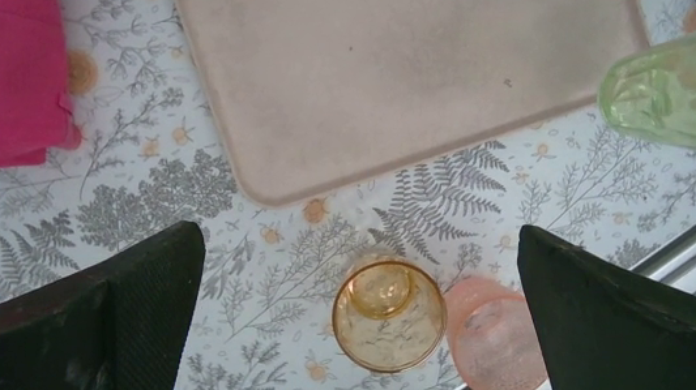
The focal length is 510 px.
Question: Considering only the image's vertical axis, to reach the magenta cloth seen at column 7, row 103, which way does the matte beige tray seen at column 430, row 4 need to move?
Answer: down

Question: Compared to the magenta cloth seen at column 7, row 103, is the matte beige tray seen at column 430, row 4 more to the left or to the right in this photo?
Answer: right

Question: If the gripper moves 30 in forward, will its fingertips overshoot the matte beige tray seen at column 430, row 4?
Answer: yes

